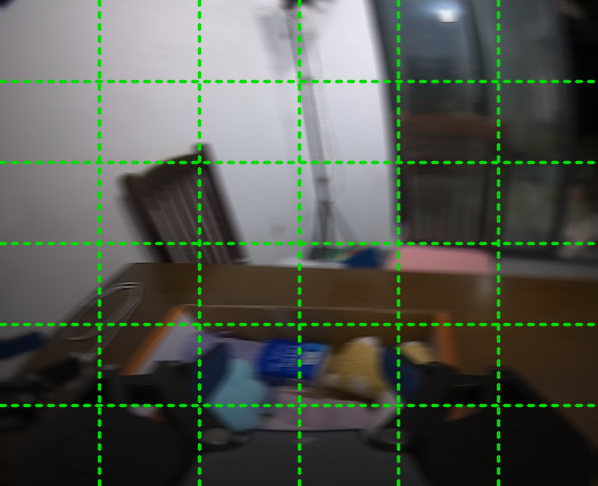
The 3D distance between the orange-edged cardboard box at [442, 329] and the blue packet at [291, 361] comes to 6.4 inches.
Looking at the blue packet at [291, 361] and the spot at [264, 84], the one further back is the spot at [264, 84].
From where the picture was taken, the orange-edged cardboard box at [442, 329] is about 10.2 inches away.
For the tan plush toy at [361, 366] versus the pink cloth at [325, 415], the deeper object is the tan plush toy.
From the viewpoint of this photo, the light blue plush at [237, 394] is 10.6 inches away.
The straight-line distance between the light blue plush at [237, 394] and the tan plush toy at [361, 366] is 5.1 inches.
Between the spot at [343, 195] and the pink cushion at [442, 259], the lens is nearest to the pink cushion at [442, 259].
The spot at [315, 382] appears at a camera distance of 11.3 inches.
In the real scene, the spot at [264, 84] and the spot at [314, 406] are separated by 63.7 inches, point to point.
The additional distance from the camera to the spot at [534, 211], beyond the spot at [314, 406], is 51.0 inches.
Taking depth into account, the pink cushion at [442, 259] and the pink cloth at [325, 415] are 33.5 inches apart.
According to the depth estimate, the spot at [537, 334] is 11.5 inches from the camera.
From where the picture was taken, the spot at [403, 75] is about 57.9 inches away.
